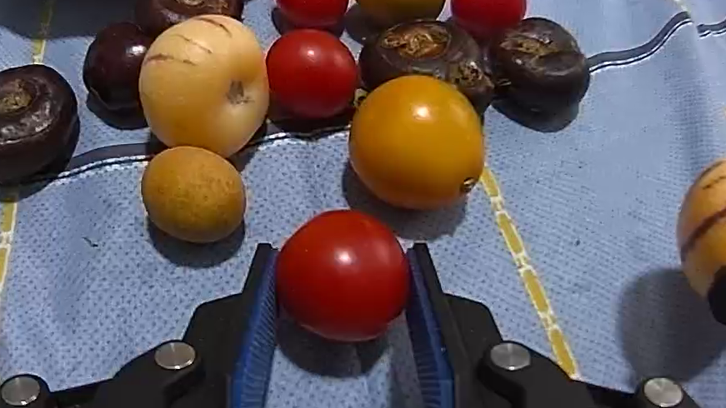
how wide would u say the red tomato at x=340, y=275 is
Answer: Roughly 2.9 centimetres.
